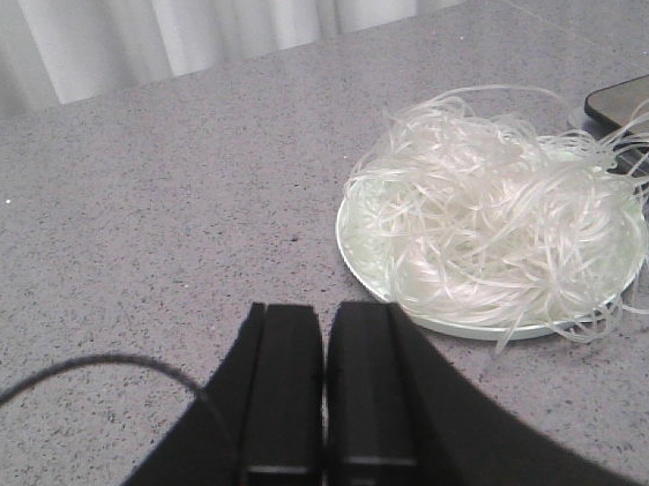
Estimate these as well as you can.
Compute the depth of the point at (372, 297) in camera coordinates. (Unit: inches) Looks like 13.6 inches.
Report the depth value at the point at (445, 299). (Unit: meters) I'd estimate 0.293 meters.
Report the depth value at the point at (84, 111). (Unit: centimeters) I'd say 59.8 centimeters.
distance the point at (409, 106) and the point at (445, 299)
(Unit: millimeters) Around 269 millimeters.
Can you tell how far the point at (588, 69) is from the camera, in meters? I'd estimate 0.519 meters.
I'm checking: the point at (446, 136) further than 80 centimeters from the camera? No.
